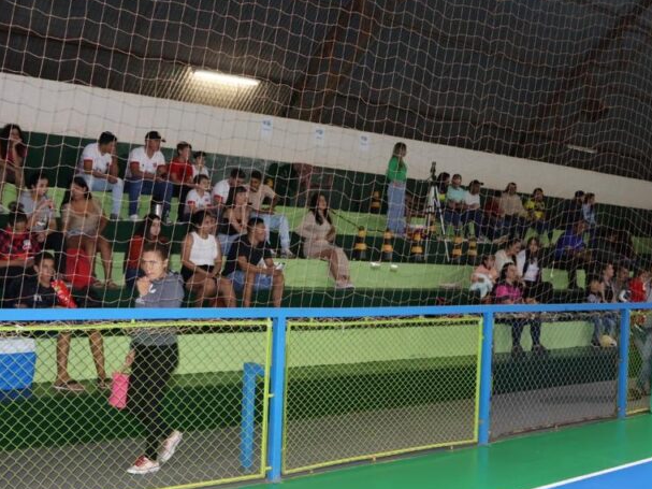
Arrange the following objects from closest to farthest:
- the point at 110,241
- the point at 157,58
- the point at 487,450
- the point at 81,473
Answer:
the point at 81,473, the point at 487,450, the point at 110,241, the point at 157,58

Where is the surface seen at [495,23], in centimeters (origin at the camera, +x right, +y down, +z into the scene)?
(317, -411, 1556)

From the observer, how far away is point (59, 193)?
33.6ft

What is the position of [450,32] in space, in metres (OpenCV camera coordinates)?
(2.28, -3.85, 15.25)

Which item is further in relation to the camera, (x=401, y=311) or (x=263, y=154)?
(x=263, y=154)

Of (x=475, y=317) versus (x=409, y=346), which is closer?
(x=475, y=317)

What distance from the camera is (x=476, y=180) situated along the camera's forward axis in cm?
1582

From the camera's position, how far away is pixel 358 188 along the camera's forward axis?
1453 cm

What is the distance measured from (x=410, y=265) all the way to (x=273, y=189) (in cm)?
263

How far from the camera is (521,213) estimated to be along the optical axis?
1502 cm

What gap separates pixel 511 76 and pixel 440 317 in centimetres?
1081

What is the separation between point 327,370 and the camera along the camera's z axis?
975 cm

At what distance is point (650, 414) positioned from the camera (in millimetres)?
8838

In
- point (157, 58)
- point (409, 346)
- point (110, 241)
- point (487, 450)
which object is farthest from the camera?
point (157, 58)

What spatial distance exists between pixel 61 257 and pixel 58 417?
196 cm

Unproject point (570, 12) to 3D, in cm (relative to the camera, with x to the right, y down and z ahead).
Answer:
(477, -451, 1622)

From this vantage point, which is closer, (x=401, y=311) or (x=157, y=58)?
(x=401, y=311)

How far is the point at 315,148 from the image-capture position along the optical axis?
14760 millimetres

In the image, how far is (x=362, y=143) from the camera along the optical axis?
1539 centimetres

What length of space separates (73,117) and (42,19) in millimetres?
1631

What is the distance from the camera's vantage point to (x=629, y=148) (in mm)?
20271

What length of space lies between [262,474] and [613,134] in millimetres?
15734

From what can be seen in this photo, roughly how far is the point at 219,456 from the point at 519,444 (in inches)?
107
